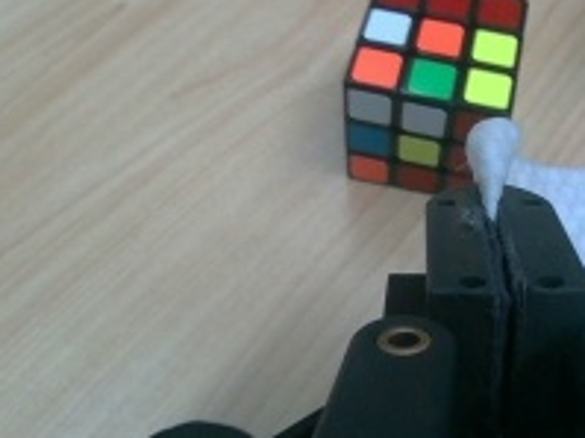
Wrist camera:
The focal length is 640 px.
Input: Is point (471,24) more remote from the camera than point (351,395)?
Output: Yes
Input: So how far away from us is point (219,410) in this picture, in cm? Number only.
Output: 21.9
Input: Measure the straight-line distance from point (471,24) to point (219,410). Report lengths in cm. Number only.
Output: 15.6
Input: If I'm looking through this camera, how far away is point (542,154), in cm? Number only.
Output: 25.1
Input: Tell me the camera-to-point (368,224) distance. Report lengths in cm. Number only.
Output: 24.5
